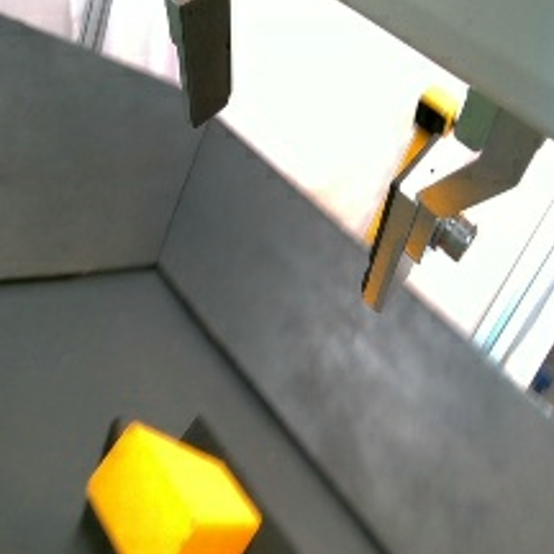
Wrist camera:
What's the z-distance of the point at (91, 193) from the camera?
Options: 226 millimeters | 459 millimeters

459 millimeters

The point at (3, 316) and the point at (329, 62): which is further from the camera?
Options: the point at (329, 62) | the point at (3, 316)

the point at (329, 62)

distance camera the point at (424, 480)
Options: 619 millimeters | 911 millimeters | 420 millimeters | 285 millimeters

420 millimeters

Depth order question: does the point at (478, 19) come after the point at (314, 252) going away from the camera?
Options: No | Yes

No

